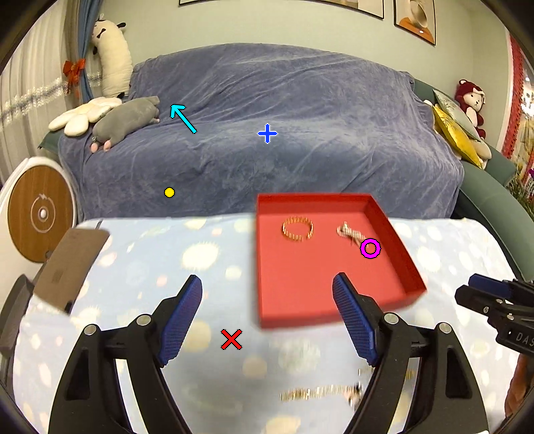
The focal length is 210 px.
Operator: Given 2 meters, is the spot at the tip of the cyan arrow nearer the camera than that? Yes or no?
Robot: yes
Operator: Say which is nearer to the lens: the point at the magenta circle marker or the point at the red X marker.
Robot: the point at the red X marker
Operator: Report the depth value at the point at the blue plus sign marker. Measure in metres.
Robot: 0.788 meters
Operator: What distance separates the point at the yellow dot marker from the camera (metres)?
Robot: 0.799 meters
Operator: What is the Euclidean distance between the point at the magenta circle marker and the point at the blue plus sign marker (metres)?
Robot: 0.631 meters
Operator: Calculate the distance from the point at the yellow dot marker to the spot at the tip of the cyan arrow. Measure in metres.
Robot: 0.668 meters
